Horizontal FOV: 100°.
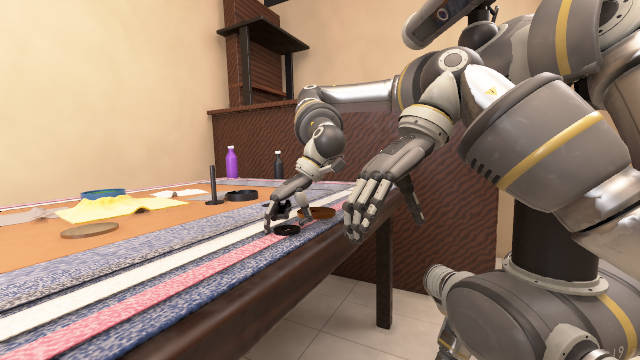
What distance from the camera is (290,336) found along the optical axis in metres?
1.305

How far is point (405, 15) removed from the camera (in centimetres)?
227.9

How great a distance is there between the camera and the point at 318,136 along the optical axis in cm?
54.7

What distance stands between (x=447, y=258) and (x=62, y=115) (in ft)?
7.500

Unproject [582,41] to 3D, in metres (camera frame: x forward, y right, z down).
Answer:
(0.331, 0.324, -0.171)

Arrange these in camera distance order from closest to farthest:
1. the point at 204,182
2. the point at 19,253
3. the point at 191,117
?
the point at 19,253, the point at 204,182, the point at 191,117

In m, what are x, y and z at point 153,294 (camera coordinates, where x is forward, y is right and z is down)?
(0.319, -0.198, 0.136)

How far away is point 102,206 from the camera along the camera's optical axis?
0.827 m

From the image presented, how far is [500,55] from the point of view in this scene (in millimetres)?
460

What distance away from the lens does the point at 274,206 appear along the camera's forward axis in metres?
0.528

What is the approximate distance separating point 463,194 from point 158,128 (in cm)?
204.5

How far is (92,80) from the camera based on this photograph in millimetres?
1570

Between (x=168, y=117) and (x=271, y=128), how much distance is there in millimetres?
757

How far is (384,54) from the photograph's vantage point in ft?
7.858

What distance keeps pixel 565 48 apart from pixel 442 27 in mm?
261

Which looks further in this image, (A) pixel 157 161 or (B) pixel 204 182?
(A) pixel 157 161

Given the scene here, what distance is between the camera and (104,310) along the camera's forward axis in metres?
0.289

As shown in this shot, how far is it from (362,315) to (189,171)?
5.440ft

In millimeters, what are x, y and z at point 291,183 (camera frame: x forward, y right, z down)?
(538, -57, 7)

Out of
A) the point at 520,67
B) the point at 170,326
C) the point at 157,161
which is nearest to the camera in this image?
the point at 170,326

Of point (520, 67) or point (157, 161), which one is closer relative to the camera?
point (520, 67)

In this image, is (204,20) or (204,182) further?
(204,20)

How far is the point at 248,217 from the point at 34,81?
1542 mm
